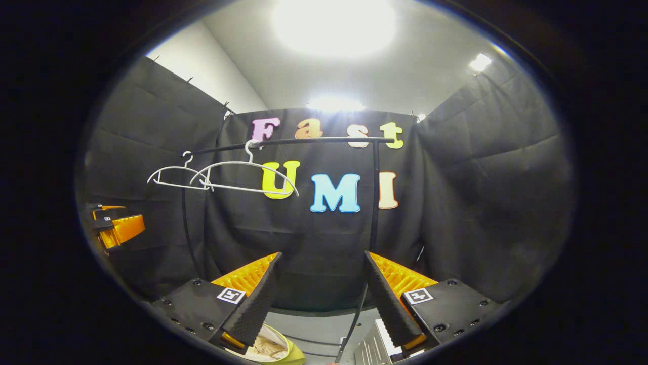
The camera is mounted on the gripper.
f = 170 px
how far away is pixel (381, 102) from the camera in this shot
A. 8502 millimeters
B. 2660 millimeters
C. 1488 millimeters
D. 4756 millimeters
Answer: B
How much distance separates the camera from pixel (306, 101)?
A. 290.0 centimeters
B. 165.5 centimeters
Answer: A
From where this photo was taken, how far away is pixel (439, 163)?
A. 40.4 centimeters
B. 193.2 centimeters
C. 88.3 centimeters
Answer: C
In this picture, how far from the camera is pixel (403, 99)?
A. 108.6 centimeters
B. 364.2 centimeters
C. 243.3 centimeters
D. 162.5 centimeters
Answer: C
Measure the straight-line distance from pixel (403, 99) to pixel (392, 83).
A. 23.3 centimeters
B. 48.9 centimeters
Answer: B
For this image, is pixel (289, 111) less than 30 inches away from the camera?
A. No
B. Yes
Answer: A
